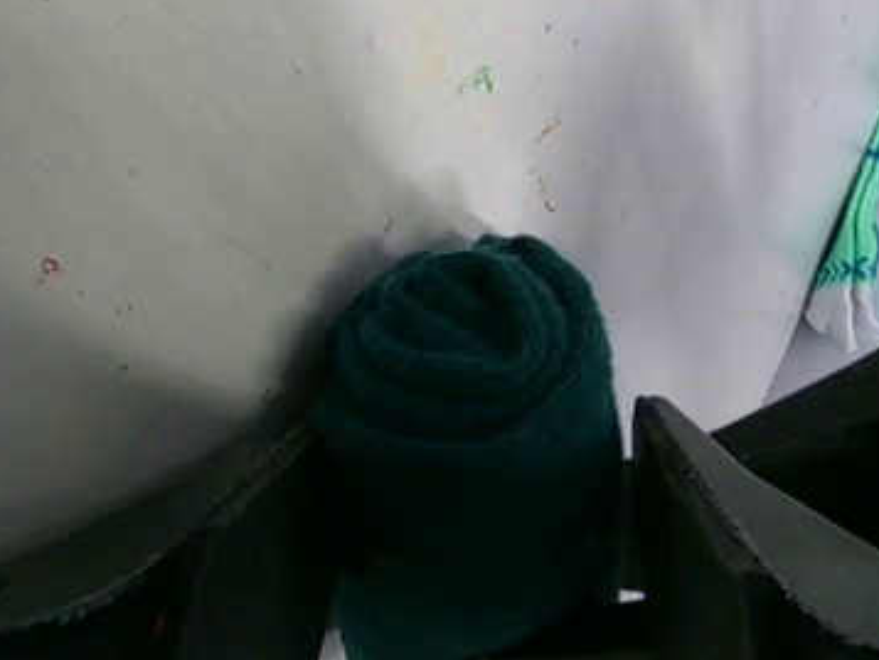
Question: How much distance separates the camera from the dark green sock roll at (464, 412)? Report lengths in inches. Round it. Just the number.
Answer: 5

